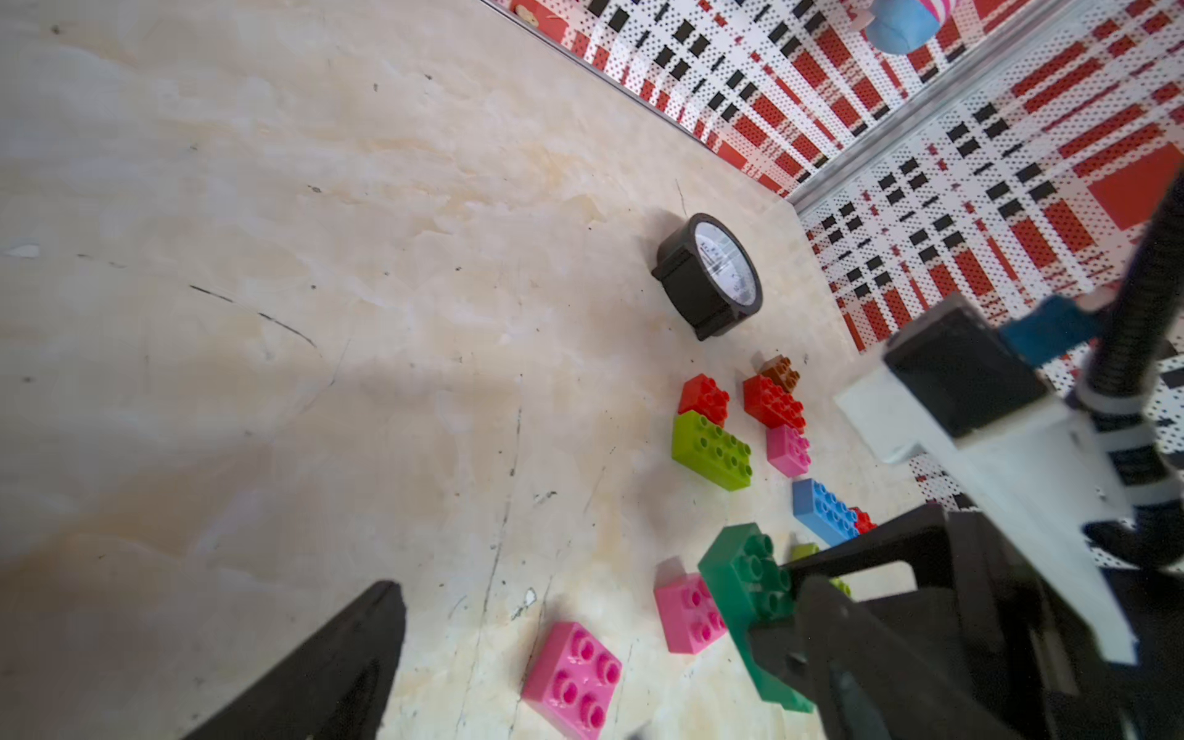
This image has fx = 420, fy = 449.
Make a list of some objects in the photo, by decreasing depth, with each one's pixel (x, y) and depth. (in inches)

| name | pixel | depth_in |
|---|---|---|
| brown toy brick | [778, 369] | 16.2 |
| red toy brick | [764, 400] | 14.7 |
| pink toy brick | [786, 448] | 14.4 |
| blue toy brick | [814, 506] | 14.0 |
| black round gauge | [705, 272] | 14.0 |
| red toy brick | [701, 394] | 12.6 |
| lime green toy brick | [700, 445] | 11.3 |
| pink toy brick | [692, 621] | 9.0 |
| lime green toy brick | [739, 570] | 7.3 |
| pink toy brick | [573, 683] | 6.9 |
| blue toy brick | [1057, 325] | 4.5 |

